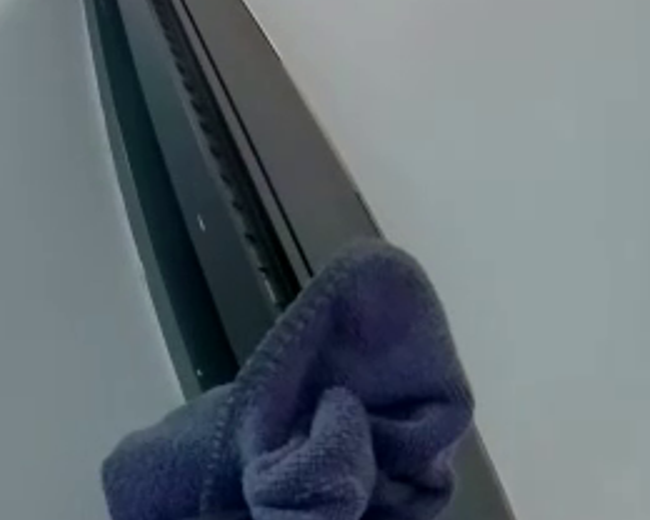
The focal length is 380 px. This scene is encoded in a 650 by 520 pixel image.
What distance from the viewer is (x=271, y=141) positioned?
174mm

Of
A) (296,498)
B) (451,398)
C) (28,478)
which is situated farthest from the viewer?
(28,478)

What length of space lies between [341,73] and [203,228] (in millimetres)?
117

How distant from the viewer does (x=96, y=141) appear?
23.4 cm

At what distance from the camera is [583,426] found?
119 millimetres

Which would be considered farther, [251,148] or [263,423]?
[251,148]

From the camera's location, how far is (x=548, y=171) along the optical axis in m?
0.130

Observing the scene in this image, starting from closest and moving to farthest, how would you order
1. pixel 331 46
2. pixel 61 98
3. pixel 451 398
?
pixel 451 398 → pixel 331 46 → pixel 61 98

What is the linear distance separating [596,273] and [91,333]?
0.227 metres

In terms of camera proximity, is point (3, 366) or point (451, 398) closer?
point (451, 398)

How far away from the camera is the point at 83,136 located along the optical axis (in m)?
0.232

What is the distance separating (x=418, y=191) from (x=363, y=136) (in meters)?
0.044

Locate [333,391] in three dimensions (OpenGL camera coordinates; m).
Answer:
(0.002, -0.034, -0.095)

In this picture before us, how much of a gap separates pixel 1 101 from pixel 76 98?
0.054 m

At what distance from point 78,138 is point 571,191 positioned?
0.280m

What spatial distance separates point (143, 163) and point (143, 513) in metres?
0.165

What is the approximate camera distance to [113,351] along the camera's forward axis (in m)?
0.176

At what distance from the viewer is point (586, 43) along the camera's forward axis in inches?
4.55

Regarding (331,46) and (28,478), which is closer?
(28,478)

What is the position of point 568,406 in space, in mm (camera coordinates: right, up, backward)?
(95, -53, -124)

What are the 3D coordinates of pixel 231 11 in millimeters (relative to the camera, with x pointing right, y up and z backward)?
(-60, 168, -233)

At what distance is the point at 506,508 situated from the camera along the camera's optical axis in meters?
0.137

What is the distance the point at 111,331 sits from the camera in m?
0.180
